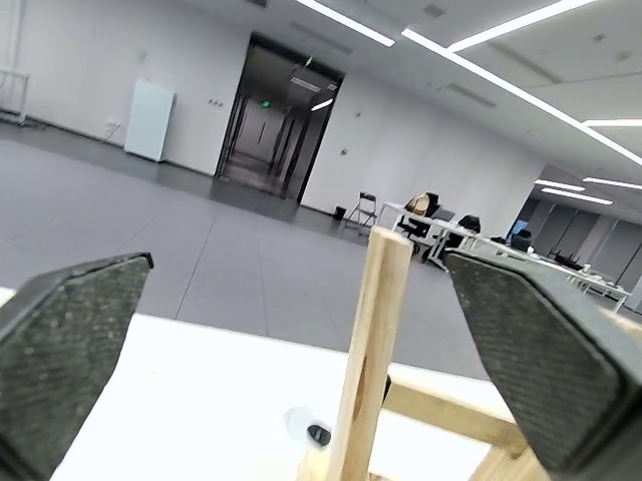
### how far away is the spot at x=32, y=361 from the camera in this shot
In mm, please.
53 mm

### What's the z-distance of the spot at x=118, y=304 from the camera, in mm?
80 mm

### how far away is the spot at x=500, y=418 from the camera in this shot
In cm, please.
20.6 cm

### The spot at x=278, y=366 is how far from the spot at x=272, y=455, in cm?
12.3 cm

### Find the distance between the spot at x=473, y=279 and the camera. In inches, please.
3.2 in

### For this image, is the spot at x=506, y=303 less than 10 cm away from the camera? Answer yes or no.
yes

